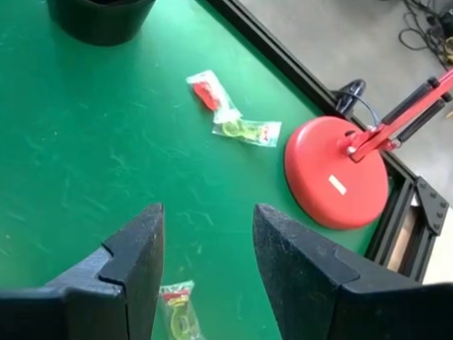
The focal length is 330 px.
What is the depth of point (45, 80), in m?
0.33
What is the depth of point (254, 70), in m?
0.44
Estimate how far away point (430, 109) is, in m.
0.34
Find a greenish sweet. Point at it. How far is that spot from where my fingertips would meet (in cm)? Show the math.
Where the fingertips would meet: pixel (217, 222), depth ≈ 10.9 cm
Greenish sweet: pixel (179, 310), depth ≈ 30.1 cm
Ahead = object depth − fingertip depth = 30.1 − 10.9 = 19.2 cm
Right of the fingertips ≈ -1.7 cm
Down from the fingertips ≈ 11.5 cm
Straight-line distance = √(ahead² + right² + down²) = √(19.2² + (-1.7)² + 11.5²) = 22.4 cm
